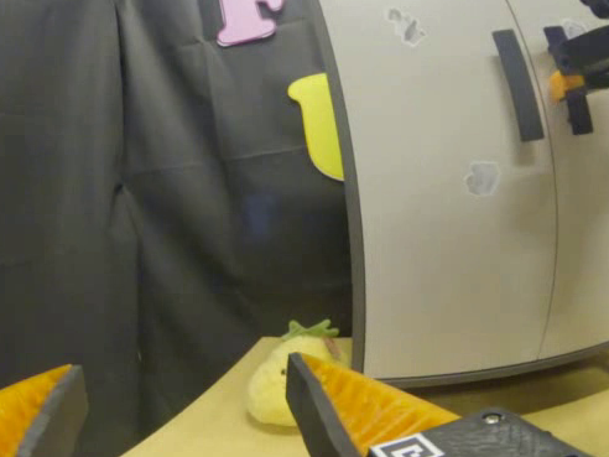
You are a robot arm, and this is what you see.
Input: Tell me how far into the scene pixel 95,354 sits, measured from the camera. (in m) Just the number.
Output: 0.908
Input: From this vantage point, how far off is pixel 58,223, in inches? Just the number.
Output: 31.7
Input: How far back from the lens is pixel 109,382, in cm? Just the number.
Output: 95.1
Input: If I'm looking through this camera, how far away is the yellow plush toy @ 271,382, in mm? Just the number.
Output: 675
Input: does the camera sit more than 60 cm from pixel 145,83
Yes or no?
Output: Yes
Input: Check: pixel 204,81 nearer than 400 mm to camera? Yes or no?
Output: No
